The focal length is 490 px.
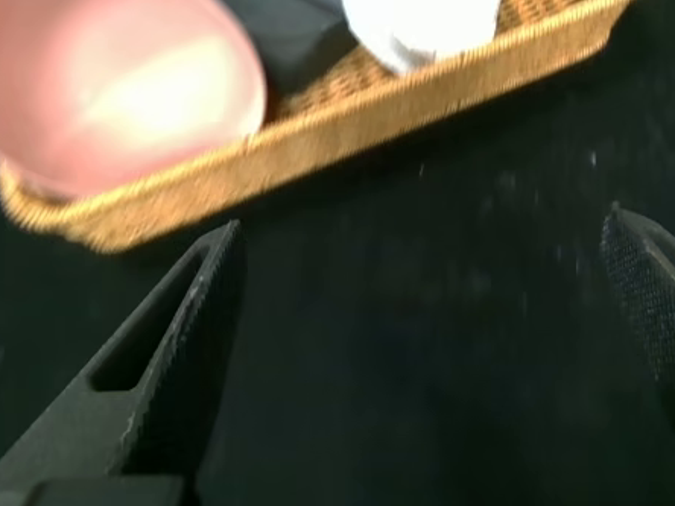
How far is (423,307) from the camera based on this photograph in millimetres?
310

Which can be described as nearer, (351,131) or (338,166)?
(351,131)

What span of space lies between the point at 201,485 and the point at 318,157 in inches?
8.42

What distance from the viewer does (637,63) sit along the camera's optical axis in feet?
1.049

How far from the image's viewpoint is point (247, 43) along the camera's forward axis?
0.298 metres

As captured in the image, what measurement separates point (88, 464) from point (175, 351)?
2.2 centimetres

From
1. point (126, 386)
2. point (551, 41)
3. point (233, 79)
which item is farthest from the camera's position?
point (233, 79)

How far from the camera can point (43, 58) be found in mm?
305

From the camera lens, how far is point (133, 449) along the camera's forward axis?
7.0 cm

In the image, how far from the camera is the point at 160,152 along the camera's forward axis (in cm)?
32.6

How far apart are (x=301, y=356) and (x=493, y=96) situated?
21.5 centimetres

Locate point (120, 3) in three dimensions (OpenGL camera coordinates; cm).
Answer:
(-13.0, 15.1, -30.8)

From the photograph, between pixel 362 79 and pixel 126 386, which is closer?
pixel 126 386

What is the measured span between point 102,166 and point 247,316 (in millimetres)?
128

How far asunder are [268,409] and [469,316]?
13.8cm

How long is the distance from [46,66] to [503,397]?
1.121 feet

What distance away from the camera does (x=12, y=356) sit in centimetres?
33.3

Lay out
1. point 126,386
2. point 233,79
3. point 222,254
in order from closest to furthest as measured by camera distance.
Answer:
point 126,386 < point 222,254 < point 233,79

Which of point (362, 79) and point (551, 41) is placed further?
point (362, 79)

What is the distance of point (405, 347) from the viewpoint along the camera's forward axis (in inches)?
12.14

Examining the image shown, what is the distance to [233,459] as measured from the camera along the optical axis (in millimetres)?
309

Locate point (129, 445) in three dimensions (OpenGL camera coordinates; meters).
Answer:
(-0.028, -0.026, -0.070)

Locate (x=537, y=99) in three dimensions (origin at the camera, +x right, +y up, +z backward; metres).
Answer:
(0.137, 0.105, -0.321)
